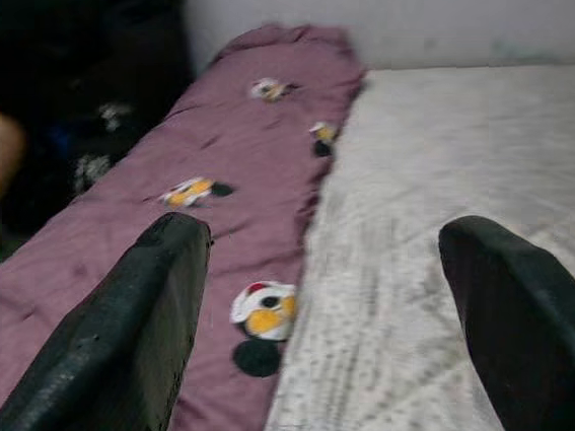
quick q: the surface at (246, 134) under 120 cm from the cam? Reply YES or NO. YES.
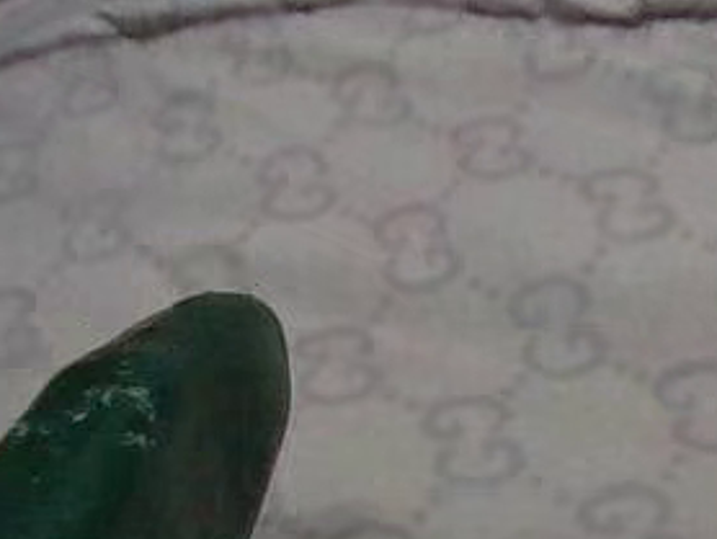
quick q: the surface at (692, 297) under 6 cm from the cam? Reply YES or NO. NO.
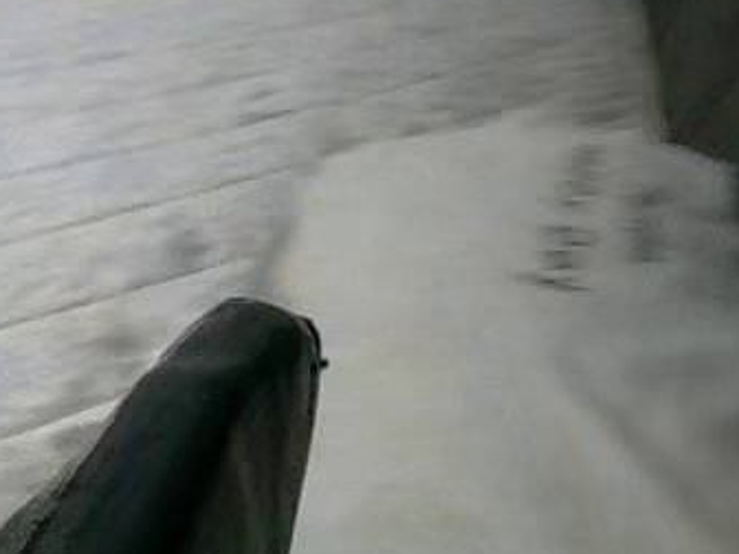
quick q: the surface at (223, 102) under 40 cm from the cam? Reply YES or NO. NO.
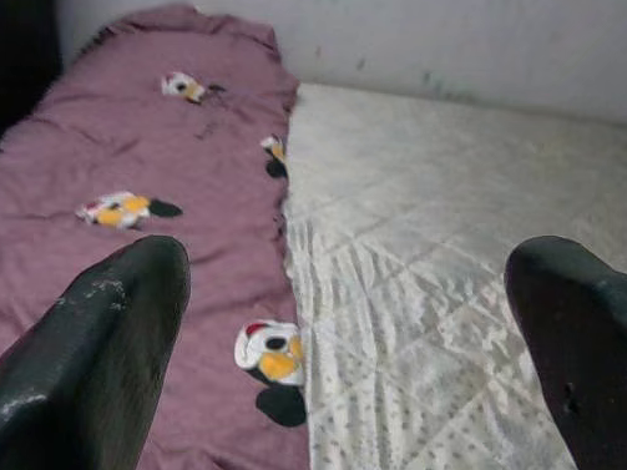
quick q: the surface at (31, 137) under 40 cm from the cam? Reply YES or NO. NO.
